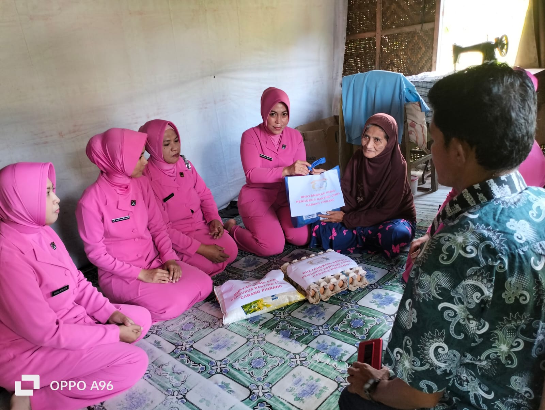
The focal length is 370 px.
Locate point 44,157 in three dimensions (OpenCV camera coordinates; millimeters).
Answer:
(-1425, -295, 2303)

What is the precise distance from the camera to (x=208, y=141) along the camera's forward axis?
3266 mm

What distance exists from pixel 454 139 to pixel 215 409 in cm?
119

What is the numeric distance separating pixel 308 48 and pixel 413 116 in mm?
1815

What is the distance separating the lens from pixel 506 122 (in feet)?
2.19

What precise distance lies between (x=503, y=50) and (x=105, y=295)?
3.22m

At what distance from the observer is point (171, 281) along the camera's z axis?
1931 mm

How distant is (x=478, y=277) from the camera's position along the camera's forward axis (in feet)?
2.15

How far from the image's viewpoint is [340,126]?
318cm

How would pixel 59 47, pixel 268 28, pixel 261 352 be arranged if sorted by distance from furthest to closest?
pixel 268 28 > pixel 59 47 > pixel 261 352

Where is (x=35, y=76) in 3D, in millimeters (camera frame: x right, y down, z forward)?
(-1422, -771, 2211)

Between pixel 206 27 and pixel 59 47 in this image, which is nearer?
pixel 59 47

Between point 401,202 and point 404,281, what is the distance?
637mm

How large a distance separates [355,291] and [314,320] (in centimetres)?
32

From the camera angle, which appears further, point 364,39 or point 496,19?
point 364,39

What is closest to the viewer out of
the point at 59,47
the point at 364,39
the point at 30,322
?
the point at 30,322

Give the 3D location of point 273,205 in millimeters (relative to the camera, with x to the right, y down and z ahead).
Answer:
(6, 6, 2674)

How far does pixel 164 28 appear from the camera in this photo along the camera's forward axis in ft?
9.20

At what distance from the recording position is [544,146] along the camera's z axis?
2.23 metres

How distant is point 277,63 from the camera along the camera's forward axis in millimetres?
3773

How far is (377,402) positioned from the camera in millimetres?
875

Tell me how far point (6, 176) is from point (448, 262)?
1.43 m

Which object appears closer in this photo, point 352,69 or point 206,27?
point 206,27
